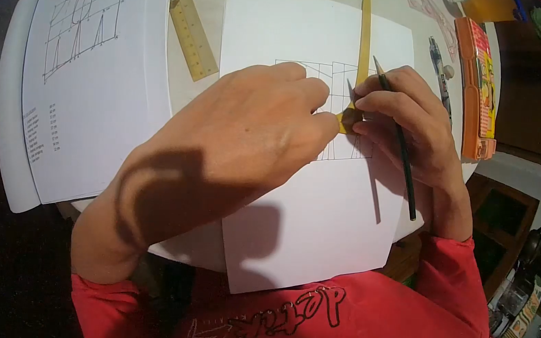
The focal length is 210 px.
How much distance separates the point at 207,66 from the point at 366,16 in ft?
0.585

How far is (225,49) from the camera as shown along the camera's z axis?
0.162 meters

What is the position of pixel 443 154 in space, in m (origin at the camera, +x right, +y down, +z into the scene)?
(0.151, -0.013, 0.138)

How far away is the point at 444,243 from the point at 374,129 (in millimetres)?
240

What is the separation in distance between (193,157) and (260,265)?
16.8 cm

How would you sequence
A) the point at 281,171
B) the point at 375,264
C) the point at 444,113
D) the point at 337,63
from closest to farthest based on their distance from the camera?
1. the point at 281,171
2. the point at 444,113
3. the point at 337,63
4. the point at 375,264

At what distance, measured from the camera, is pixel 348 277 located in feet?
0.794

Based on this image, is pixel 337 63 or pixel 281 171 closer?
pixel 281 171

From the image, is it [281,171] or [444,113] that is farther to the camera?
[444,113]

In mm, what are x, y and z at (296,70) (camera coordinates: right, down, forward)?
(18, -69, 135)

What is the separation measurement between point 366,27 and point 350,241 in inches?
9.88

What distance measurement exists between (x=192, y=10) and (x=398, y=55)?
0.224m

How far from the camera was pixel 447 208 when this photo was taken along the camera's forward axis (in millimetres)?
200

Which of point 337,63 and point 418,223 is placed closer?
point 337,63

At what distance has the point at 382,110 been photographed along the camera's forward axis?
14.6 cm

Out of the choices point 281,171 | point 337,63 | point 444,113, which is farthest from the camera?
point 337,63

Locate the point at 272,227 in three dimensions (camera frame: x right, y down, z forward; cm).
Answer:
(0.2, 6.0, 21.0)

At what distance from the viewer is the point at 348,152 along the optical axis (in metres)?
0.205

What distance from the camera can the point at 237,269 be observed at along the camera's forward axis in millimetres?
213

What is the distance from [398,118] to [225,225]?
183 millimetres

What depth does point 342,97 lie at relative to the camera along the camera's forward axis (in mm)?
190

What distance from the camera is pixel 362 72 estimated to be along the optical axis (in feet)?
0.608

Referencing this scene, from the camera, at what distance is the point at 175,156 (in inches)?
3.71
